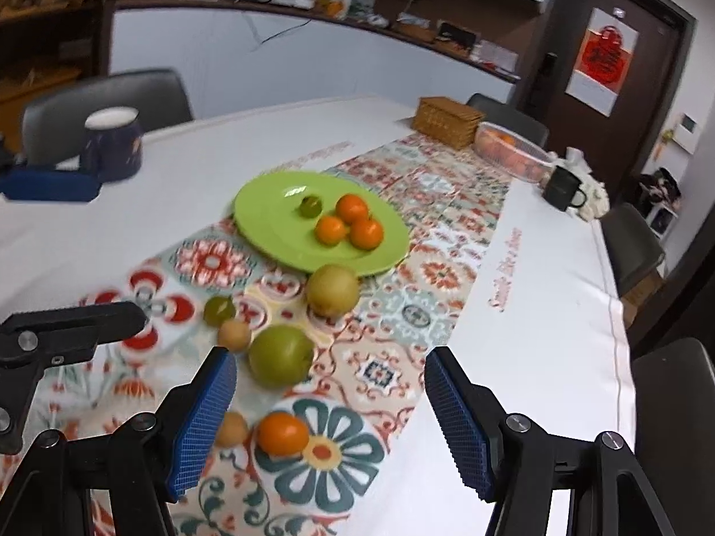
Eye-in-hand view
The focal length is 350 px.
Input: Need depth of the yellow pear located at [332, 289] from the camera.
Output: 310 millimetres.
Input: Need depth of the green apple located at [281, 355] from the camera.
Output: 240 millimetres.
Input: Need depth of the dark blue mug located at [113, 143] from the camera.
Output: 386 millimetres.
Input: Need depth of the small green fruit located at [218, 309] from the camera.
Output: 282 millimetres.
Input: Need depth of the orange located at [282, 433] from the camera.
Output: 209 millimetres.
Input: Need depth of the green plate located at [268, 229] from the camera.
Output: 408 millimetres.
